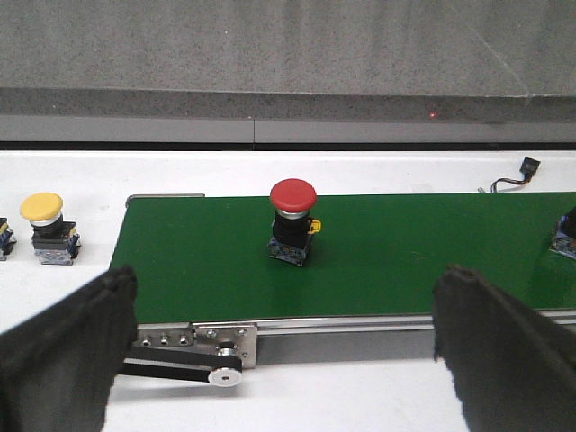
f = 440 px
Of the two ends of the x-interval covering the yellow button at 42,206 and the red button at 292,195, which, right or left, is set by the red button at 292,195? right
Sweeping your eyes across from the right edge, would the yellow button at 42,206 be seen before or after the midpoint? after
